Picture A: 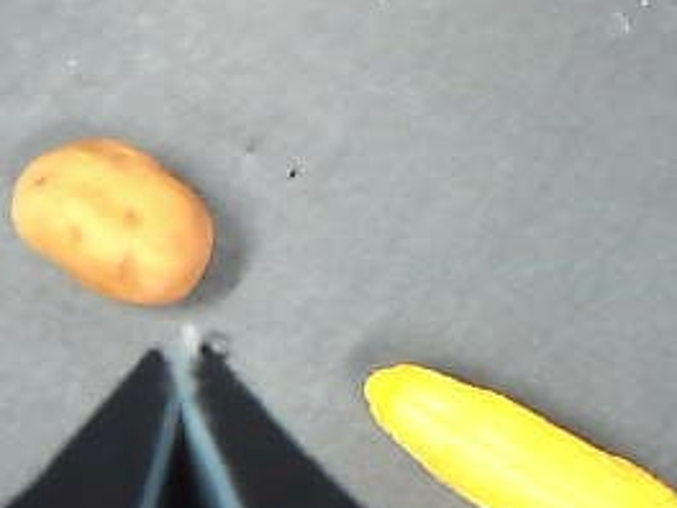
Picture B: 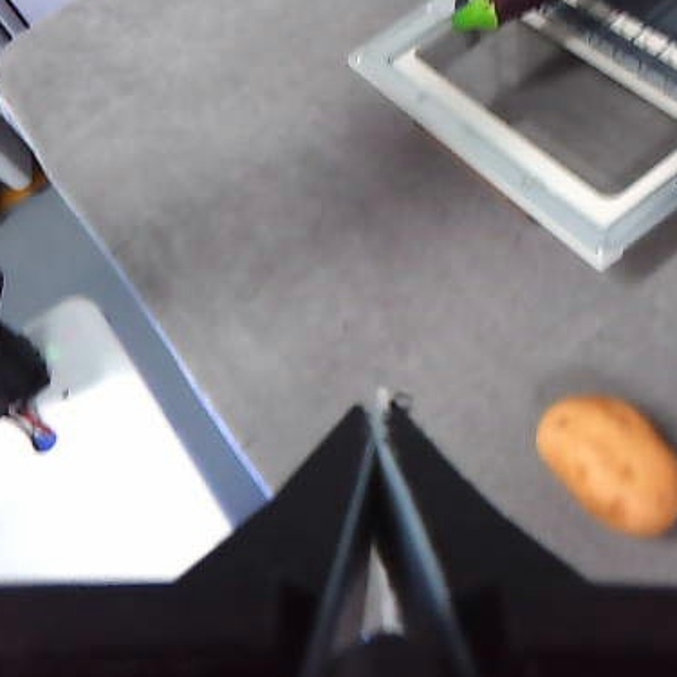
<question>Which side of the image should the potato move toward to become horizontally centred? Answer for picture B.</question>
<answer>left</answer>
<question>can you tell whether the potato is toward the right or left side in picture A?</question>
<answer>left</answer>
